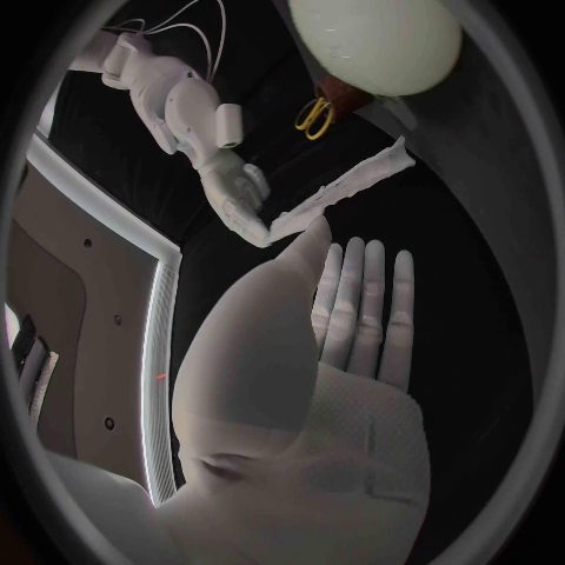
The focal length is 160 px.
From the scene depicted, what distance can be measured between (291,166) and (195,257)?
90.5 cm

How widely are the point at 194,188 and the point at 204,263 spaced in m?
0.489

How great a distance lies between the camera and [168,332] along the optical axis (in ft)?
3.520

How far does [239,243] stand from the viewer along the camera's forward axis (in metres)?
0.922

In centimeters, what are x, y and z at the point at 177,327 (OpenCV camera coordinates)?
(-83.5, 27.5, 106.8)

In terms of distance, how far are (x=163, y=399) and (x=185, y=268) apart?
870mm

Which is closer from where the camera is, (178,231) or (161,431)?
(161,431)

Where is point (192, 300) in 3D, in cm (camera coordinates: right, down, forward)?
(-66.0, 9.7, 103.9)

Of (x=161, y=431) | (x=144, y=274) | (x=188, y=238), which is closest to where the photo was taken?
(x=161, y=431)

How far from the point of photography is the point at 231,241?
968mm

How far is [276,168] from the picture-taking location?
0.972m

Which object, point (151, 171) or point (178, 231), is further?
point (178, 231)

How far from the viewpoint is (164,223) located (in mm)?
1175

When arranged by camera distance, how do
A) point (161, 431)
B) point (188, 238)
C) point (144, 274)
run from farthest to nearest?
point (188, 238) > point (144, 274) > point (161, 431)

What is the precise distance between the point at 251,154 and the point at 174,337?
4.164 ft

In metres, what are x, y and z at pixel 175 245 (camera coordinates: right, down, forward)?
(-1.056, -0.300, 1.338)

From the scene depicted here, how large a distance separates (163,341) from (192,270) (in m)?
0.523

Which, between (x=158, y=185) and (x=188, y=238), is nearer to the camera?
(x=158, y=185)

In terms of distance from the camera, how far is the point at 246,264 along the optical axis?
83.6 centimetres

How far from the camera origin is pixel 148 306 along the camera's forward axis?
1012mm

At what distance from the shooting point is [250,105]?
781mm

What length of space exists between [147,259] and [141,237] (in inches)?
6.91

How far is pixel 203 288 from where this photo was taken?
3.274ft
